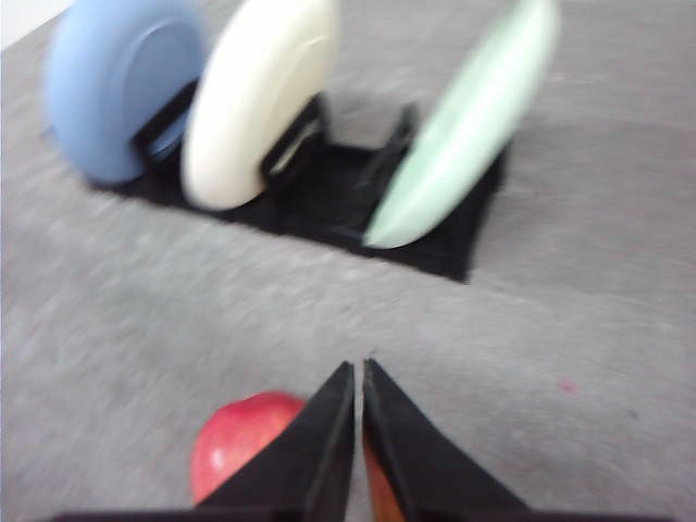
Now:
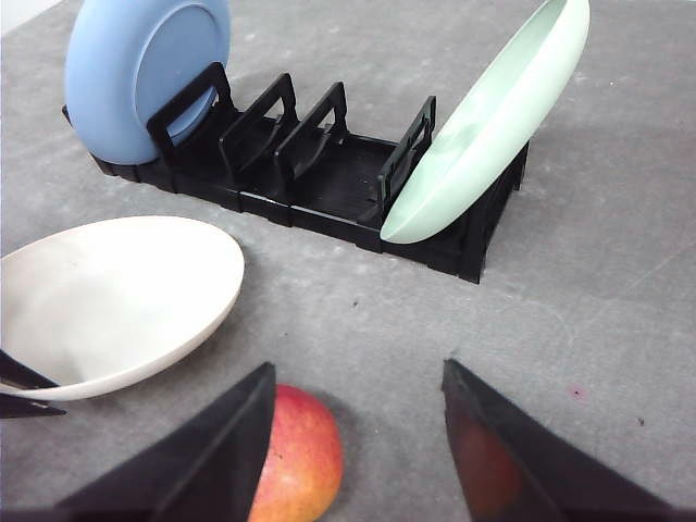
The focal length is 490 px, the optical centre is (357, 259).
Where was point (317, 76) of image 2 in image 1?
hidden
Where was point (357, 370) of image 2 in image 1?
hidden
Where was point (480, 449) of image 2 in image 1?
on the gripper
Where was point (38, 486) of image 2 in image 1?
out of view
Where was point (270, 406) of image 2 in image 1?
on the gripper
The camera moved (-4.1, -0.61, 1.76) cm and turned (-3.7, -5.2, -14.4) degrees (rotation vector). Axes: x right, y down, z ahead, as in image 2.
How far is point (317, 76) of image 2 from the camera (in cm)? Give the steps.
In image 1: hidden, so can't triangulate
Depth: about 57.0 cm
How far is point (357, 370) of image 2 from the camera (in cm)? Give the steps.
In image 1: hidden, so can't triangulate
Depth: about 33.3 cm
